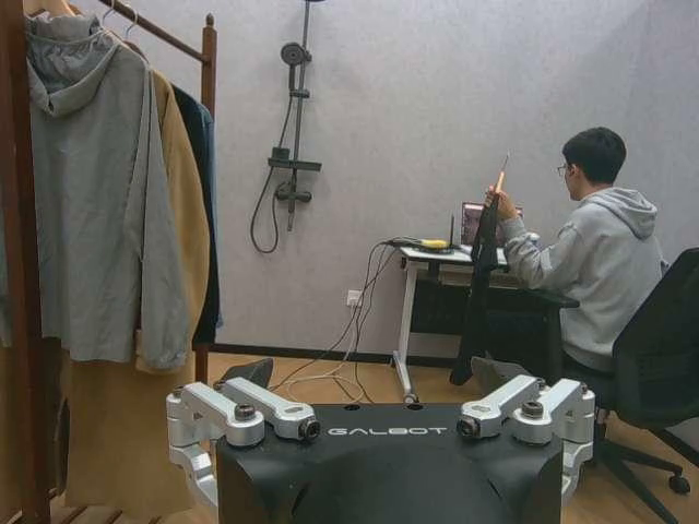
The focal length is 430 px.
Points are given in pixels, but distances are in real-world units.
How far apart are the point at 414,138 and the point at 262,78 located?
86.8cm

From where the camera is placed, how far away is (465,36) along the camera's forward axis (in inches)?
89.06

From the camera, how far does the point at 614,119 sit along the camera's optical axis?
2380mm

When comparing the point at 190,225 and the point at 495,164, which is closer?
the point at 190,225

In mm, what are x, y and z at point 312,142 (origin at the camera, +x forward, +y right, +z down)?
(2327, -209, -681)

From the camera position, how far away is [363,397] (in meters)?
2.112

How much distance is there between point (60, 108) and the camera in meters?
0.819

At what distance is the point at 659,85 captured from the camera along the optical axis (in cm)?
214.6

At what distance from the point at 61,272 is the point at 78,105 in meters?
0.341

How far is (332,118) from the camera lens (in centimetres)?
230.9

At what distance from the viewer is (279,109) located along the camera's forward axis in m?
2.286

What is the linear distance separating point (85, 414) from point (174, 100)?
75.7cm

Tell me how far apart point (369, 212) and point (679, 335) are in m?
1.522

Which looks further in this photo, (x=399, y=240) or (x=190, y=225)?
(x=399, y=240)

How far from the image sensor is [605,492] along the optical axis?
1.571 m

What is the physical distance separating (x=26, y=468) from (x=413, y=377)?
1.825 metres

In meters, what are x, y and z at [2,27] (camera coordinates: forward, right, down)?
(0.763, -0.624, -0.430)

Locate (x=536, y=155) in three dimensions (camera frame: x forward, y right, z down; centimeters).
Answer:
(239.8, 103.9, -63.2)

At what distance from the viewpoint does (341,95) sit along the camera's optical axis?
228.8 cm

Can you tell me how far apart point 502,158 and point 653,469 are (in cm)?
161.3

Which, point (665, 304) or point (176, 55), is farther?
point (176, 55)
